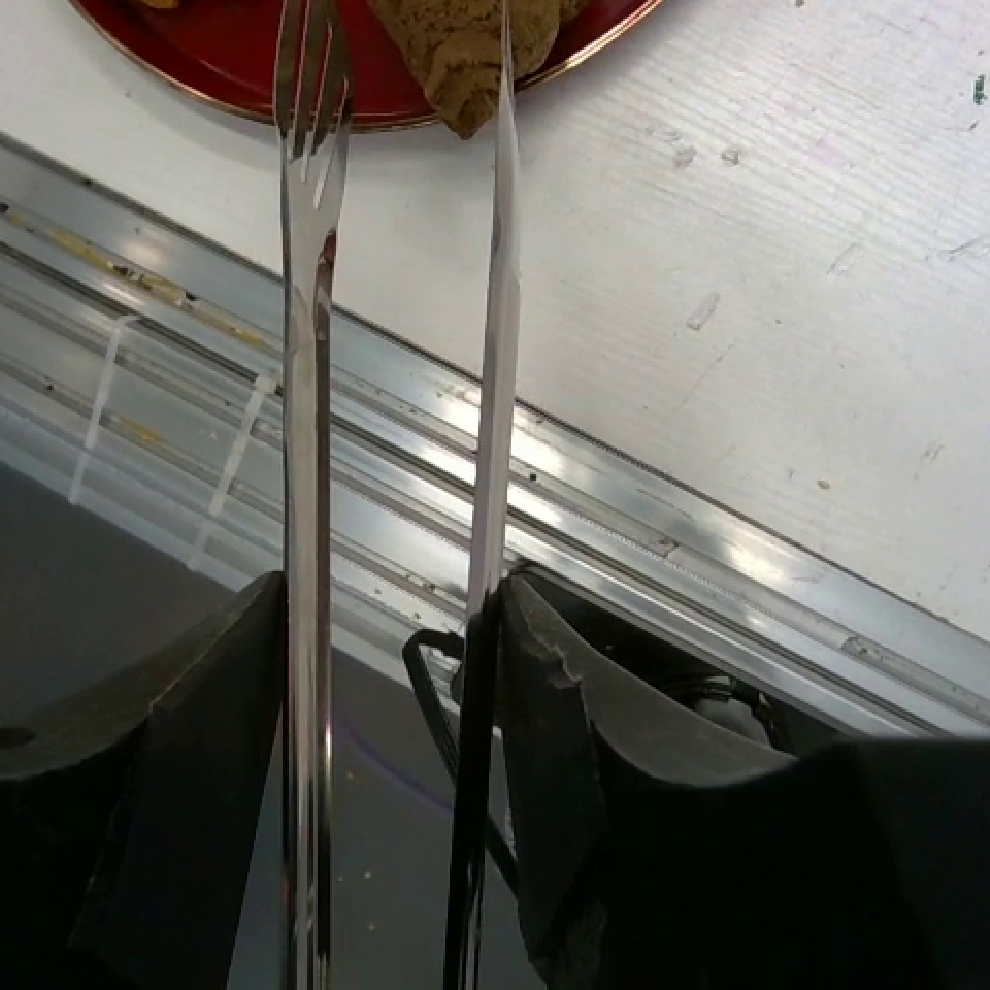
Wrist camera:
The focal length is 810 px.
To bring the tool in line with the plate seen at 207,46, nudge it left.
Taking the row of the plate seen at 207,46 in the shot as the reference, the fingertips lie below it.
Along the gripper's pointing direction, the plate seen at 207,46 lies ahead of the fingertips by 23.9 centimetres.
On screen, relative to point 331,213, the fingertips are lower.
